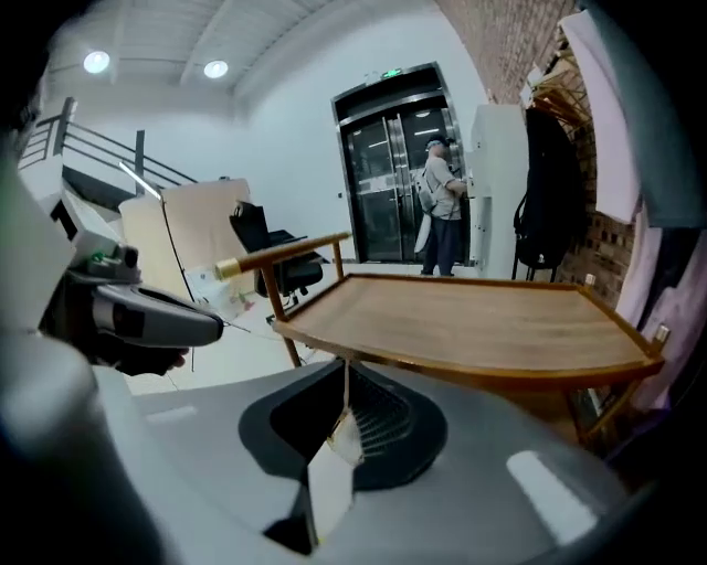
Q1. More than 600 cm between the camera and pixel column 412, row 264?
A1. No

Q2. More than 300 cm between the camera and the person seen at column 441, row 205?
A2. No

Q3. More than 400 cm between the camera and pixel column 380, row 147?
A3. No

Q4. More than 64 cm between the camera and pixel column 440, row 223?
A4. Yes

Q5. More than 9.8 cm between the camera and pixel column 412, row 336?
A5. Yes

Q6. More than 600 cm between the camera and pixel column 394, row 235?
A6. No

